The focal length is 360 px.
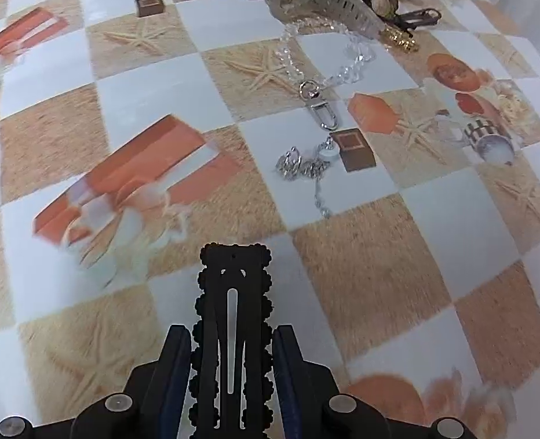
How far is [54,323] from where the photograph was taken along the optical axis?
13.0cm

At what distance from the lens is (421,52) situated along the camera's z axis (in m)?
0.239

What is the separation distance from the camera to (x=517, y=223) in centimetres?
18.8

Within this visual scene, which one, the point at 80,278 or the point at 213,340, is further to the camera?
the point at 80,278

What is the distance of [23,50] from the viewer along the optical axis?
189 mm

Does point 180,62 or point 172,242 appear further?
point 180,62

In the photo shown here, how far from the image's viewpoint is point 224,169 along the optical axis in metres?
0.171

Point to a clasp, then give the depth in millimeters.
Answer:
[324, 114], 194 millimeters

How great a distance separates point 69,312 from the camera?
0.133 m

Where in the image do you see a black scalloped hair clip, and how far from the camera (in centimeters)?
[232,311], 12.3 centimeters

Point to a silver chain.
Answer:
(306, 163)

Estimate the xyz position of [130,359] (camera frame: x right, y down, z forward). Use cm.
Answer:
(-5.6, 5.7, 13.0)

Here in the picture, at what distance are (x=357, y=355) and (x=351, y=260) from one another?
0.141 ft

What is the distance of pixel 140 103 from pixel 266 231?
0.100 m

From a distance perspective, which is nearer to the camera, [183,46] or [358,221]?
[358,221]

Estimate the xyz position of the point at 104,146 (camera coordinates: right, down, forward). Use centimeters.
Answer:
(-8.4, -3.9, 16.7)

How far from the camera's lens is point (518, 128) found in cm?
22.6

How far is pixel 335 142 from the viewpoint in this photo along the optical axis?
0.613 feet

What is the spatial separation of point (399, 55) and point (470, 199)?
117mm

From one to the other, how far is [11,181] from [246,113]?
0.435 ft
